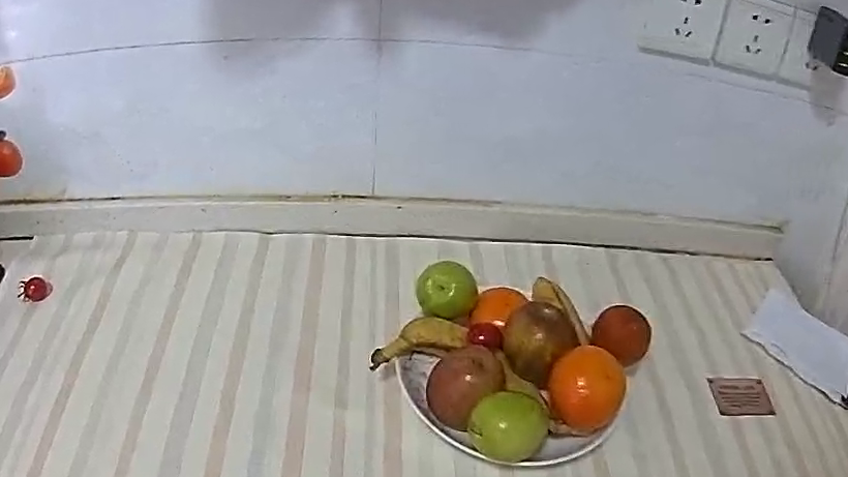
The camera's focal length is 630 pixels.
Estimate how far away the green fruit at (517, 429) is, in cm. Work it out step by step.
Real size ≈ 5.9 cm
Edge pixels: (471, 412), (545, 440)
Size in the image = √((545 - 471)² + (440 - 412)²) = 79 px
Distance from the camera = focal length · real size / size in the image = 630 · 5.9 / 79 = 47.1 cm
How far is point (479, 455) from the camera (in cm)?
46.9
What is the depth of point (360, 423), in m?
0.53
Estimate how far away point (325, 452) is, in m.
0.51
